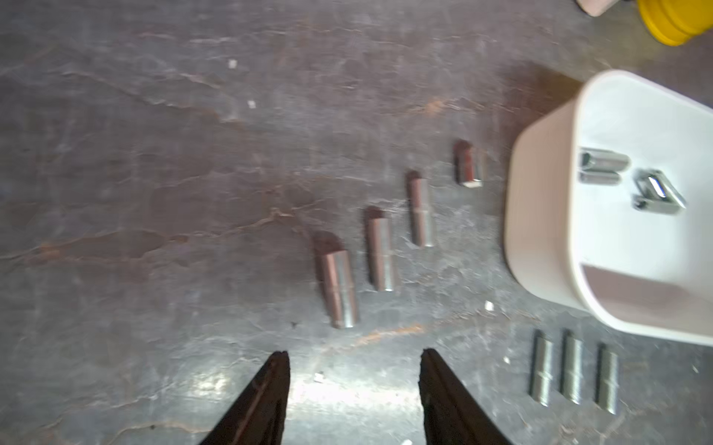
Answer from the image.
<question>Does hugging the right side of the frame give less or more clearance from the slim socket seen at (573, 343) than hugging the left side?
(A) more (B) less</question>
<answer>B</answer>
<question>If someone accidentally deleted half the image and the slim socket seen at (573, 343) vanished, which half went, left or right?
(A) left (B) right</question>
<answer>B</answer>
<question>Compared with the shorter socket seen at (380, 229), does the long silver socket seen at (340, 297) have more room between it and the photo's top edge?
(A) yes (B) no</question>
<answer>A</answer>
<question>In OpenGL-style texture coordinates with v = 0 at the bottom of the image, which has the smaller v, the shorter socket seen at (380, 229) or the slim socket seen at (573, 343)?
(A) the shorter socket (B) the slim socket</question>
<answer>B</answer>
